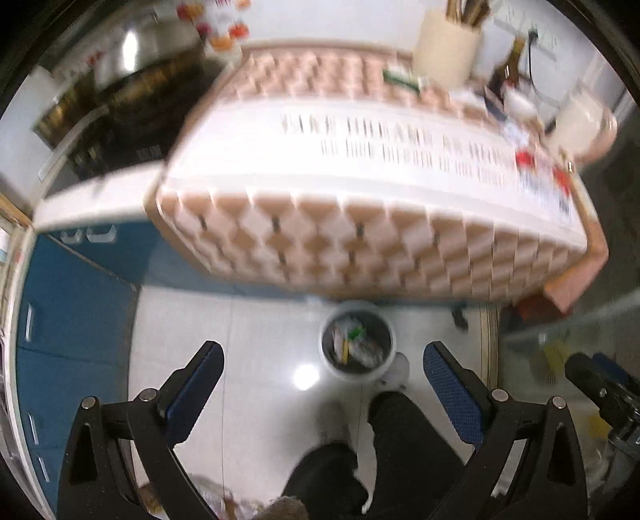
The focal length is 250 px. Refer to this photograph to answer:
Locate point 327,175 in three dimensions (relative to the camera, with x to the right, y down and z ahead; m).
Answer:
(0.007, -0.130, 0.312)

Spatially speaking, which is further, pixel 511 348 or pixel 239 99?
pixel 511 348

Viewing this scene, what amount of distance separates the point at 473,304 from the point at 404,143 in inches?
33.28

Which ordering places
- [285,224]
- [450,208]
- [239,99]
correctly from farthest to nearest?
[239,99] → [285,224] → [450,208]

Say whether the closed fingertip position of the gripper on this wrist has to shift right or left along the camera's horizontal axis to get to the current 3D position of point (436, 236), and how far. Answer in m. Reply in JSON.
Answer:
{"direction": "right", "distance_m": 0.172}

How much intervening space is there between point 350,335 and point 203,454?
0.894 metres

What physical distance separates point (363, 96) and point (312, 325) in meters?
0.854

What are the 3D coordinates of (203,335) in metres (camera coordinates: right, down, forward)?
(-0.539, 0.290, 0.997)

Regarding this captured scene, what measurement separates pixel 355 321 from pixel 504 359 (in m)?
0.756

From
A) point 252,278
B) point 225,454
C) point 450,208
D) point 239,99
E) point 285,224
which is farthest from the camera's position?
point 225,454

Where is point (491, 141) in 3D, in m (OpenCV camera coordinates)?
(0.341, -0.262, 0.354)

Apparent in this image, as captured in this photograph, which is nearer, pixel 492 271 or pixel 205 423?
pixel 492 271

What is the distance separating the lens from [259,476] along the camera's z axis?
76.7 centimetres

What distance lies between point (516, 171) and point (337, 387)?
94.3 cm

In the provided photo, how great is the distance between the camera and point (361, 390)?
91.4 centimetres

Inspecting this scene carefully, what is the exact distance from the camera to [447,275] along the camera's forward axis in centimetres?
44.8

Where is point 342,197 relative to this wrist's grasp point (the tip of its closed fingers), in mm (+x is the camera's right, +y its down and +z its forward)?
(26, -129, 170)

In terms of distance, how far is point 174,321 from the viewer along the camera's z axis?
101.6 cm

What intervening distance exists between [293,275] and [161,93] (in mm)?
505

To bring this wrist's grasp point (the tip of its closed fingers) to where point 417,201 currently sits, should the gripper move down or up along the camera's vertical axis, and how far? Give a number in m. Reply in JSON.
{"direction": "up", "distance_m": 0.127}

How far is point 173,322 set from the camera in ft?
3.328

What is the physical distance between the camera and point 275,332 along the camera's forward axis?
100.3 cm

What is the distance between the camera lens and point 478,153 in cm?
33.6

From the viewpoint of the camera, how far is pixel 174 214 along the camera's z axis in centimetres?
33.8

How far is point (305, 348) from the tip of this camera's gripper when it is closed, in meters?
0.898

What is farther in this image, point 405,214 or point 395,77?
point 395,77

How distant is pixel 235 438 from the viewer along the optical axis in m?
0.832
